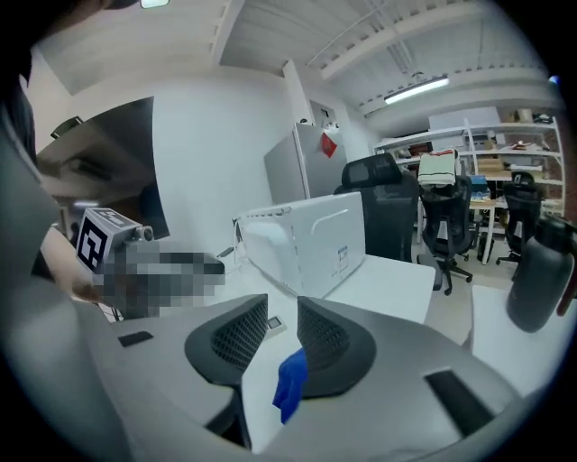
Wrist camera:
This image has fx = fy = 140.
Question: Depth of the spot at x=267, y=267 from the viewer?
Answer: roughly 41.6 centimeters

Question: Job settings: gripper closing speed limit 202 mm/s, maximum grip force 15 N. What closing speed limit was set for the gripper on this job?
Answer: The gripper's closing speed limit is 202 mm/s.

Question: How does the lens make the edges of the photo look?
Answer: Curved and dark at the corners, like a fisheye.

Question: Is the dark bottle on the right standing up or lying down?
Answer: It is standing upright.

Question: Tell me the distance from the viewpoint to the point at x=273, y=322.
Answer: roughly 29.0 centimeters

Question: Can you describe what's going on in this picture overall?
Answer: A gripper with two dark, textured fingertips is positioned over a white table, with a small blue item near its tips and a white boxy object beyond. Behind it is a bright workspace with black office chairs, a tall grey cabinet and shelves full of assorted things. Part of the left side is pixelated.

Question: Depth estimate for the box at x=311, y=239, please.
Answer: roughly 29.4 centimeters

